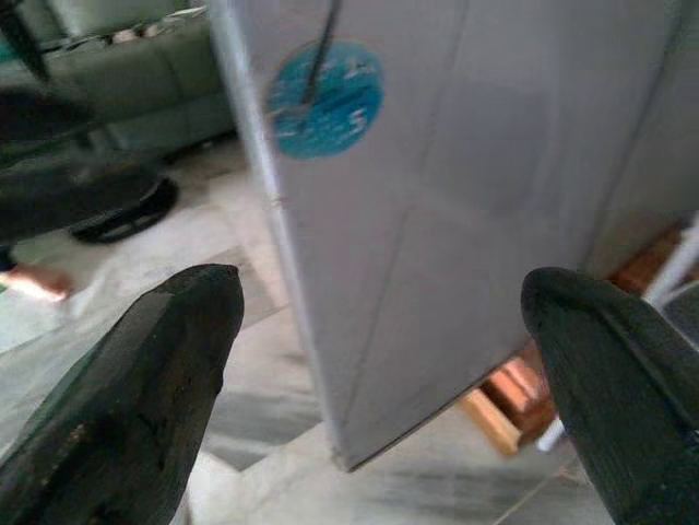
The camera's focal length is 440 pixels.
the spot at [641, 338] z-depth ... 6.5 cm.
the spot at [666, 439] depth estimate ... 5.9 cm.
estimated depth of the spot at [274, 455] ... 84.3 cm.
